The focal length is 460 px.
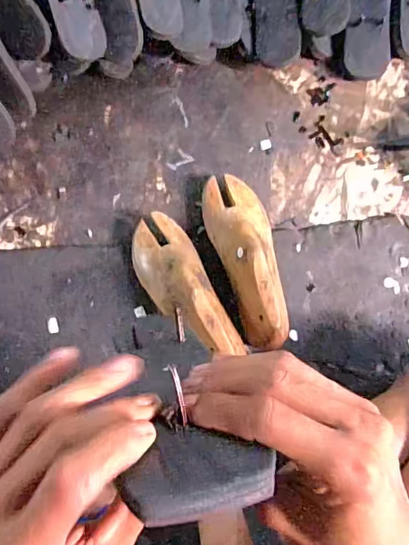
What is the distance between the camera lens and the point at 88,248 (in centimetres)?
60.7

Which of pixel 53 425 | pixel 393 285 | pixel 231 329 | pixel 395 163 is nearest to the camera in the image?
pixel 53 425

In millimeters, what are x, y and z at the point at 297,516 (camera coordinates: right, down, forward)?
(47, 123, 226)

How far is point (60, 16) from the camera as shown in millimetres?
571

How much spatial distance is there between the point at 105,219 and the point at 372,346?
38.5 centimetres

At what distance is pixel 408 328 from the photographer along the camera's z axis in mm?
579

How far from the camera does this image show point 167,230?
0.585 metres

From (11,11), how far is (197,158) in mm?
285

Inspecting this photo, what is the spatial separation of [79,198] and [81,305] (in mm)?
154

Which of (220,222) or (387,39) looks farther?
(387,39)

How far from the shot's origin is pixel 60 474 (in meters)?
0.171

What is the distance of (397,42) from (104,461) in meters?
0.711

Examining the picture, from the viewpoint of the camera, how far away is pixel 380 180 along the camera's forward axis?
25.59 inches

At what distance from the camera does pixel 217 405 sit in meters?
0.223

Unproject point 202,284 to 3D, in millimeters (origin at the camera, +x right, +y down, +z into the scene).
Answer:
(-3, 15, 526)

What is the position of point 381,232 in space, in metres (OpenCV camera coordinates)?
(0.231, -0.051, 0.611)

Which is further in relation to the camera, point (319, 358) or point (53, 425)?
point (319, 358)

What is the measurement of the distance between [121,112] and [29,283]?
0.282 metres

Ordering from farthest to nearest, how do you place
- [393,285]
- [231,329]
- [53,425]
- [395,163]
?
[395,163] > [393,285] > [231,329] > [53,425]

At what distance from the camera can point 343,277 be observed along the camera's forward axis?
59.3cm

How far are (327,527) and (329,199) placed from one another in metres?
0.487

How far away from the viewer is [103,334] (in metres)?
0.569

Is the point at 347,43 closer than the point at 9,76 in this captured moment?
No
